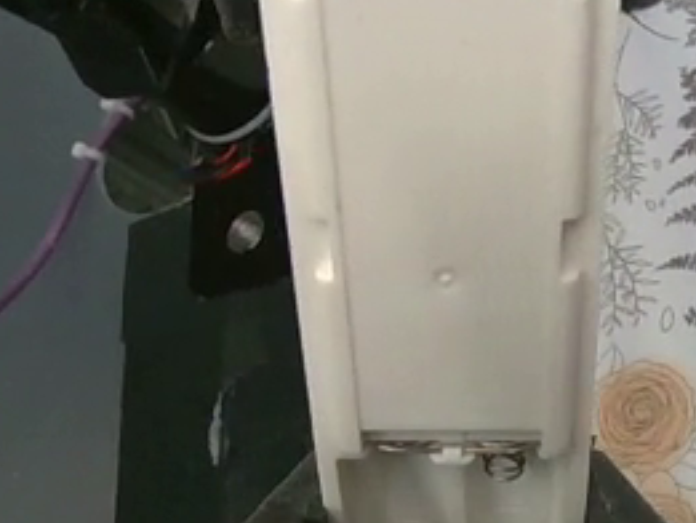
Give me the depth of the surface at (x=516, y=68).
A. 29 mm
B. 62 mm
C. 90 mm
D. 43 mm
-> C.
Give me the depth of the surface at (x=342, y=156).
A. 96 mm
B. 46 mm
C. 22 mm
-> A.
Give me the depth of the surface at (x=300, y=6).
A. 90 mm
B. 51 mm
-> A.
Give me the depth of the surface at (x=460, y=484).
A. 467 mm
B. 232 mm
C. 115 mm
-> C.
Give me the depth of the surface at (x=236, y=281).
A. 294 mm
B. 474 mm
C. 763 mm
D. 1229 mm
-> B.
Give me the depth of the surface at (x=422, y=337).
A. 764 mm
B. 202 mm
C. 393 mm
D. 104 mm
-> D.
